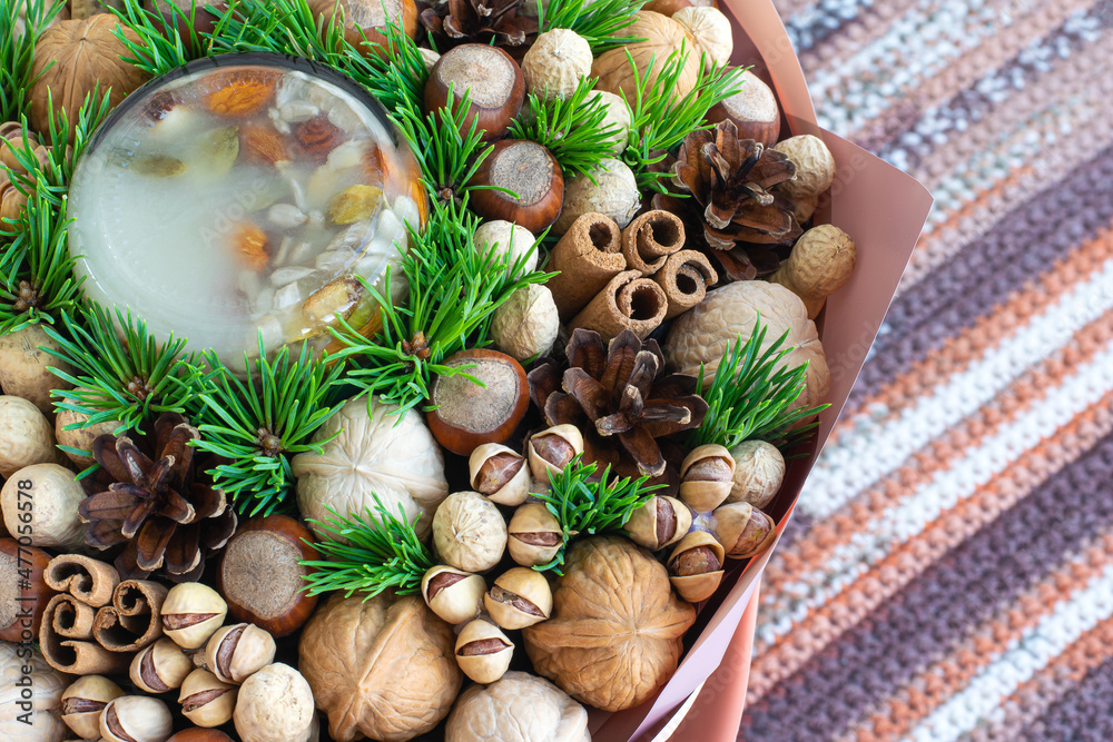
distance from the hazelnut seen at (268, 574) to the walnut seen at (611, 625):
0.072 m.
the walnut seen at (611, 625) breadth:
0.035 m.
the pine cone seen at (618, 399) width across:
0.036 m.
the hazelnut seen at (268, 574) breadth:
0.020 m.
